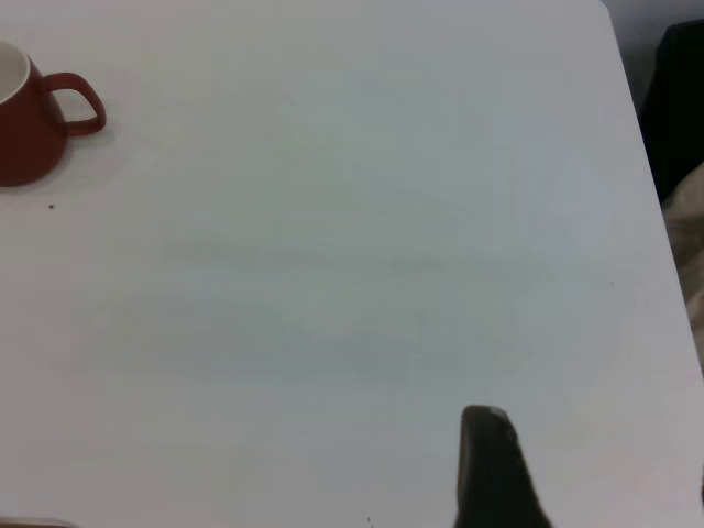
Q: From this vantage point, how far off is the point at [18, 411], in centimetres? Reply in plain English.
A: The point at [18, 411] sits 46.0 centimetres from the camera.
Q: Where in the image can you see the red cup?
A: [29, 127]
